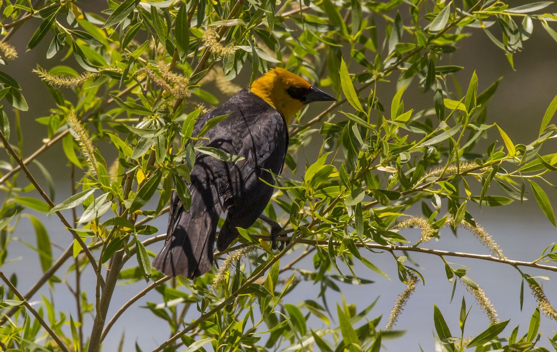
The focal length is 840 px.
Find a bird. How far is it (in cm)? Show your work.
Location: (237, 176)
Endpoints: (172, 276), (291, 72)
Size in pixels = sqrt((291 - 172)^2 + (276 - 72)^2) = 236 px
Physical size ≈ 19.0 cm
Distance from the camera = focal length * physical size / size in pixels = 840 * 19.0 / 236 = 67.6 cm
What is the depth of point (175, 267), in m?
0.594
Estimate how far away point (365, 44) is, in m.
0.732
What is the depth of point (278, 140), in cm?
71.7
